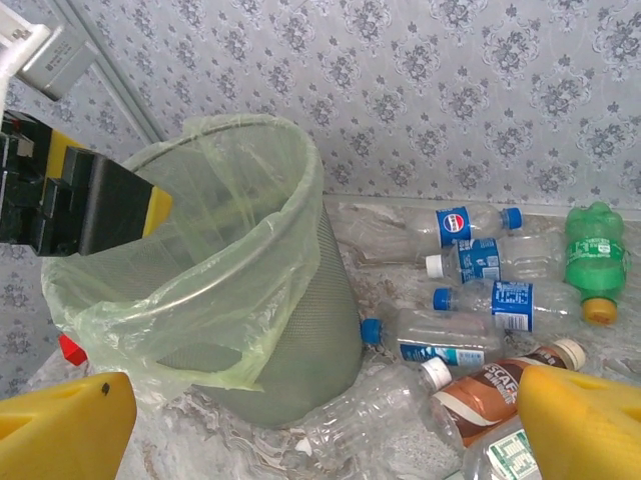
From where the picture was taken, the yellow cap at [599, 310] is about 40.9 cm away.
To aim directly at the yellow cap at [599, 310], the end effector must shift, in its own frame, down.
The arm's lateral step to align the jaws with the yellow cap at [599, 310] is 29.4 cm to the right.
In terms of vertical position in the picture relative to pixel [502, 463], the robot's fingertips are further up.
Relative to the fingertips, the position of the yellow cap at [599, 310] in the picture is higher.
